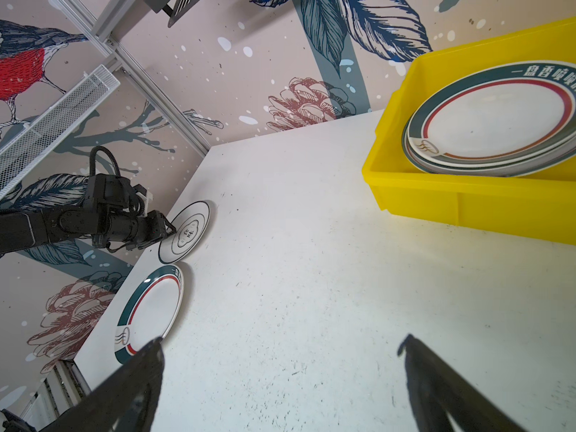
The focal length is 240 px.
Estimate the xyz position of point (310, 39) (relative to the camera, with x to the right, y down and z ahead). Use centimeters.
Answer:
(4.7, -33.7, 49.1)

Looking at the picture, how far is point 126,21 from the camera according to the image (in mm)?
618

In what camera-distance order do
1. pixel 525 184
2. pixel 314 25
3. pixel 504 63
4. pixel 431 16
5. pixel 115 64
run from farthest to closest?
1. pixel 115 64
2. pixel 314 25
3. pixel 431 16
4. pixel 504 63
5. pixel 525 184

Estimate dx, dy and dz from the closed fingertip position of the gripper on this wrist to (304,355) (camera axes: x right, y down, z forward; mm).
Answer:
(24, 128, 239)

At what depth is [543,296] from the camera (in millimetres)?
248

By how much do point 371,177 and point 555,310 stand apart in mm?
213

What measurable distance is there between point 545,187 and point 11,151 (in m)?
0.901

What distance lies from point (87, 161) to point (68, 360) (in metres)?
0.504

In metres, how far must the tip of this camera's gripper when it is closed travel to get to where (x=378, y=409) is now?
0.245

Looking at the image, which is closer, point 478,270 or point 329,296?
point 478,270

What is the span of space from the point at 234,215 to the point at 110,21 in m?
0.537

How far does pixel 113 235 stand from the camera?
1.611ft

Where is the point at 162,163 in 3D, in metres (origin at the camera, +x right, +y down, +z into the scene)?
(-0.432, -0.170, 0.831)

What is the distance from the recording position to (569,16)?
33.6 centimetres

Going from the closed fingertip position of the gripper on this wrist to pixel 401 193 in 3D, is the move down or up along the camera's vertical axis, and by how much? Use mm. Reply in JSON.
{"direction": "up", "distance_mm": 76}

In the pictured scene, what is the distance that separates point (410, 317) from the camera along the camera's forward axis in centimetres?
29.5

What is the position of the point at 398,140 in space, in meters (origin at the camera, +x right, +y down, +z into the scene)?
(0.164, -0.105, 0.362)

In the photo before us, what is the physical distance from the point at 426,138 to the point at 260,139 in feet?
1.612

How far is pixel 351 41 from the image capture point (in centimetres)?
46.6

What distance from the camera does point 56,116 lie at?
58.2 centimetres

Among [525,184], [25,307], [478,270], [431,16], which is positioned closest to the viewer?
[525,184]

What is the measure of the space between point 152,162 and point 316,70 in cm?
59.5

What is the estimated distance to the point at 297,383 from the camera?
319mm

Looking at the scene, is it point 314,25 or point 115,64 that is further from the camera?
point 115,64

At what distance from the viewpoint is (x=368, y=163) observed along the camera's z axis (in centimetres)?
32.6

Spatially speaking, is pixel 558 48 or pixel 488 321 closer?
pixel 488 321

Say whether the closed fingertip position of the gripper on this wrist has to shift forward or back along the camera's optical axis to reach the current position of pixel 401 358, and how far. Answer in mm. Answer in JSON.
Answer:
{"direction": "forward", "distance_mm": 184}
